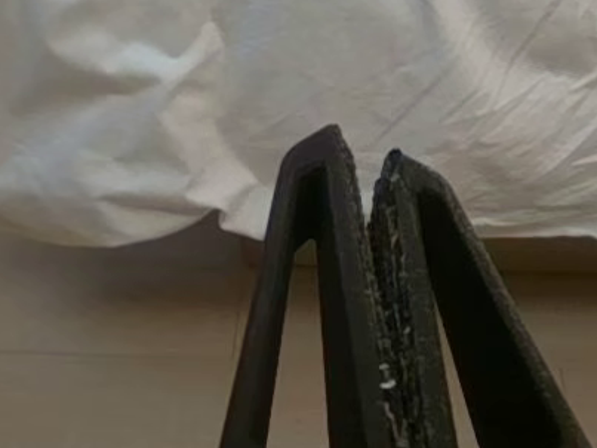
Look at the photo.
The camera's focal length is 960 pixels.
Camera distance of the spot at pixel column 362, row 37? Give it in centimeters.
72.7cm
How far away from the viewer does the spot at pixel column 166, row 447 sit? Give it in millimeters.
935mm
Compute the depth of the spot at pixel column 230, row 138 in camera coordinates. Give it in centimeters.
78.8cm
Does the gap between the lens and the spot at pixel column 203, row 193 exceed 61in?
no
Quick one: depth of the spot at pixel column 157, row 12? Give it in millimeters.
743mm
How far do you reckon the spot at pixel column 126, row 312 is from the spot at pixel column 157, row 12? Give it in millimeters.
412mm
